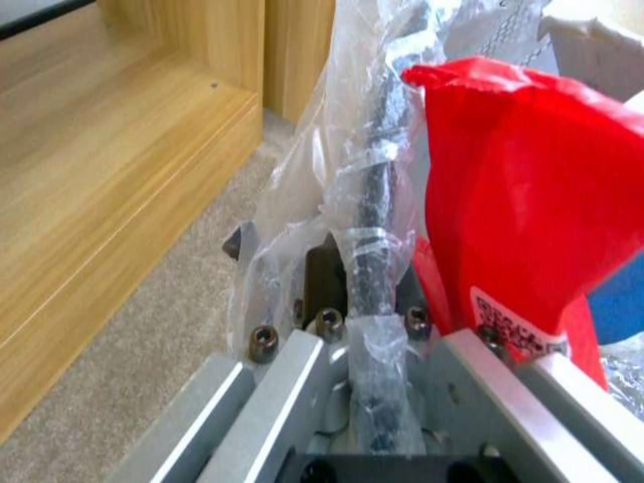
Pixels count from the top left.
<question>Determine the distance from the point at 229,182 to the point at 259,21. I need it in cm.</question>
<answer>20 centimeters</answer>
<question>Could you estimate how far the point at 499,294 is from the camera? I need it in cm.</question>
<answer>10 centimeters</answer>
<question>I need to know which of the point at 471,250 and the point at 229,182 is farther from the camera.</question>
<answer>the point at 229,182</answer>
